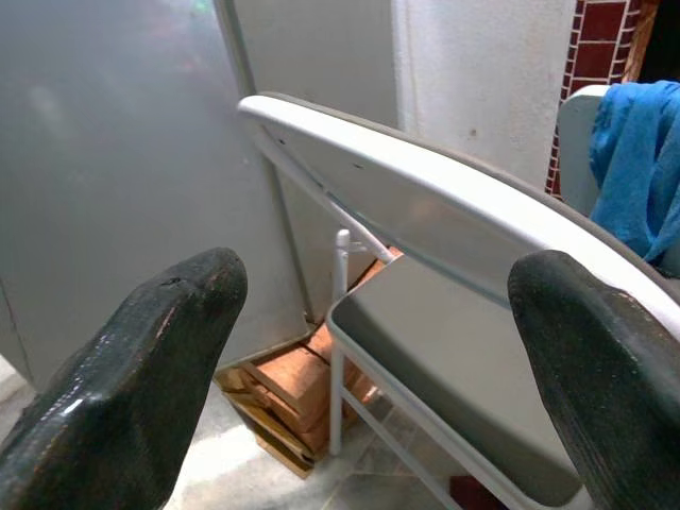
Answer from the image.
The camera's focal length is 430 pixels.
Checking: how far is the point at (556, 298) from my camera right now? Roughly 8.1 cm from the viewpoint.
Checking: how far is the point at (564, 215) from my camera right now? Roughly 19.6 cm from the viewpoint.
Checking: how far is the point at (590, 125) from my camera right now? Roughly 50.9 cm from the viewpoint.
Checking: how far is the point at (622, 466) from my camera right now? Roughly 6.5 cm from the viewpoint.
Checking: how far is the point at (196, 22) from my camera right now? Roughly 48.2 cm from the viewpoint.
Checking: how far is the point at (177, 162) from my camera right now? Roughly 55.8 cm from the viewpoint.
